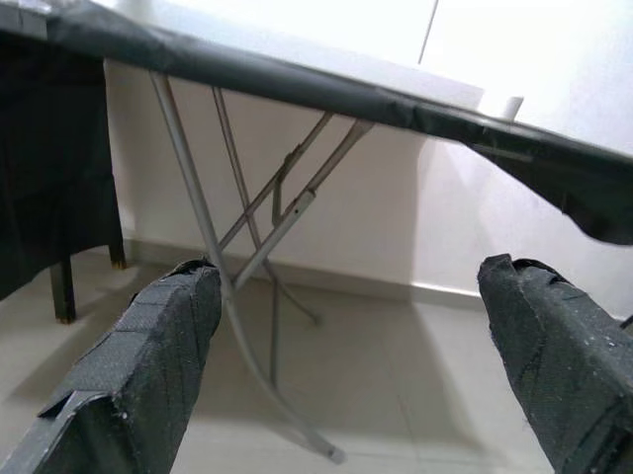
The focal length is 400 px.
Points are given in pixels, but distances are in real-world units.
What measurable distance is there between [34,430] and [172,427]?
0.021 m

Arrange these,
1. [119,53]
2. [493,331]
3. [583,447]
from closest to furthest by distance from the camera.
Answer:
[583,447], [493,331], [119,53]

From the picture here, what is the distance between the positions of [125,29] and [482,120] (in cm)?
32.1

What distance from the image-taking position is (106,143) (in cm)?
97.7

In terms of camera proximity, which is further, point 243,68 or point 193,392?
point 243,68

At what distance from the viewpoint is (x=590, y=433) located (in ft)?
0.211

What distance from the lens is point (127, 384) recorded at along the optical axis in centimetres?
6.3

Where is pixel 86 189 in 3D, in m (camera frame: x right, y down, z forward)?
(-0.545, -0.106, 0.971)

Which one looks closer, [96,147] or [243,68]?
[243,68]

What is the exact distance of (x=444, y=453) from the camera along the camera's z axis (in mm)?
955

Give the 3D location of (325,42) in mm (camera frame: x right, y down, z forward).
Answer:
(16, -240, 508)

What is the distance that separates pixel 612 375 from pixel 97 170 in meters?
1.099

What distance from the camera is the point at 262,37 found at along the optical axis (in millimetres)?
491

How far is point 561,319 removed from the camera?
0.074 metres

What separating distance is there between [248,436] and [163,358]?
3.056ft

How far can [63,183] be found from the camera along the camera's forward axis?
0.913 meters

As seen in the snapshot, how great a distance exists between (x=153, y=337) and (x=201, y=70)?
0.319 metres

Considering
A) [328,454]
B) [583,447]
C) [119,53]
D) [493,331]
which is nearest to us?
[583,447]

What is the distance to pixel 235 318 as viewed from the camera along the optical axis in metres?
0.742

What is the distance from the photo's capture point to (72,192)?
935mm

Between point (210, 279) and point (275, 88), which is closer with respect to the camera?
point (210, 279)

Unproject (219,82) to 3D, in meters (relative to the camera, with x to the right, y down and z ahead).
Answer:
(-0.082, -0.131, 0.349)

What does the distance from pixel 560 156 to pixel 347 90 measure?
21.6 centimetres
